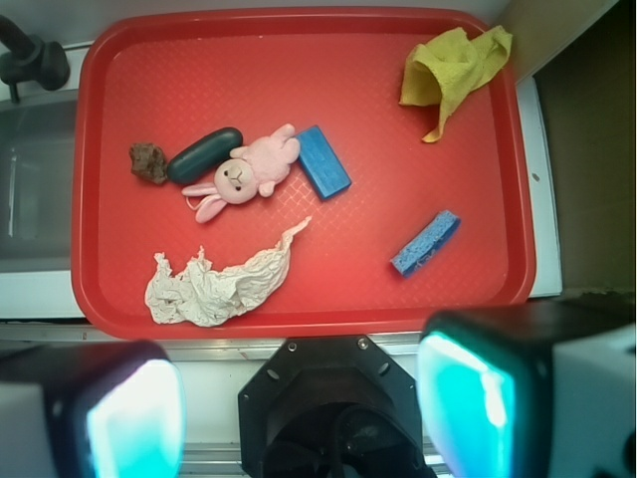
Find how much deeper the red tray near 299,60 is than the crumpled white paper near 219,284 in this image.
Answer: About 43 mm.
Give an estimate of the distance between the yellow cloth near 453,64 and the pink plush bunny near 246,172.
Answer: It comes to 189 mm.
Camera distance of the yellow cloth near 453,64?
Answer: It's roughly 251 mm from the lens.
